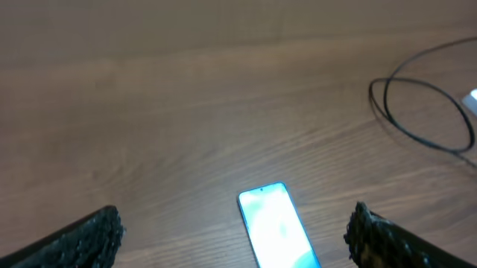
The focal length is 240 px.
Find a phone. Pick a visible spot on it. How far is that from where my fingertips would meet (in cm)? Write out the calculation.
Where the fingertips would meet: at (236, 220), depth ≈ 9.5 cm
Phone: at (280, 243), depth ≈ 31.6 cm
Ahead = object depth − fingertip depth = 31.6 − 9.5 = 22.1 cm
Right of the fingertips ≈ 5.5 cm
Down from the fingertips ≈ 10.9 cm
Distance = √(ahead² + right² + down²) = √(22.1² + 5.5² + 10.9²) = 25.2 cm
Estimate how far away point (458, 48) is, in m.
0.64
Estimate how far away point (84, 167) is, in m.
0.36
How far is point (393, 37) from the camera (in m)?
0.64
